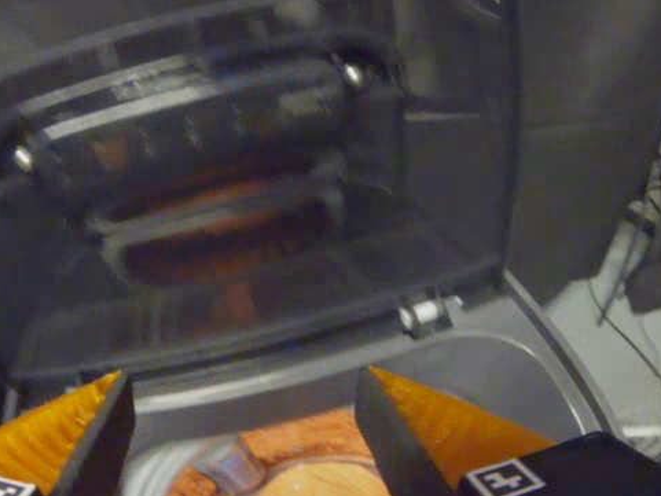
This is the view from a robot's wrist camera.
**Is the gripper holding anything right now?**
No, the fingers are apart with nothing held between them.

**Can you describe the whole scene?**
A gripper with open fingers is above a grey appliance or container whose dark, glossy lid is raised. Some orange-brown and pale things show in the opening at the bottom, and cables lie on a light floor at the right. The picture is somewhat blurry.

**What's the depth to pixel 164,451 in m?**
0.224

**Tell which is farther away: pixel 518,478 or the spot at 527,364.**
spot at 527,364

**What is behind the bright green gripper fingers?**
The fingers are orange and black, not green; a dark raised lid is behind them.

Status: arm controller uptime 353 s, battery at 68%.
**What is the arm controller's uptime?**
The arm controller's uptime is 353 s.

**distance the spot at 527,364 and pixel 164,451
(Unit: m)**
0.216

